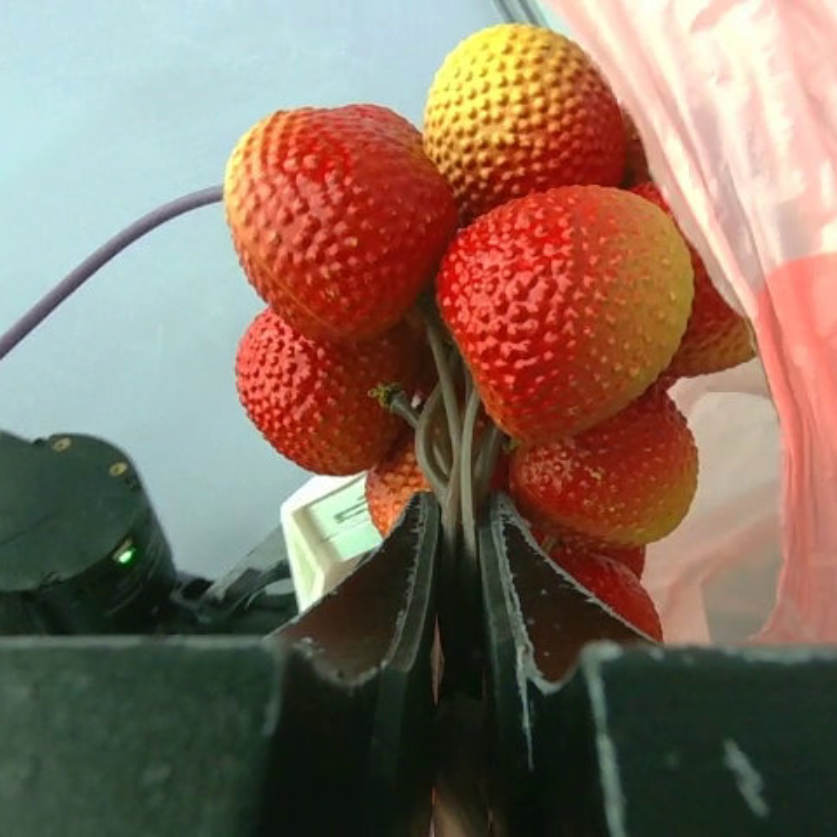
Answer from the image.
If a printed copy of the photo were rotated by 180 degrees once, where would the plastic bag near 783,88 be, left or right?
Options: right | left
left
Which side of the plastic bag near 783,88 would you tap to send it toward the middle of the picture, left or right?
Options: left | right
right
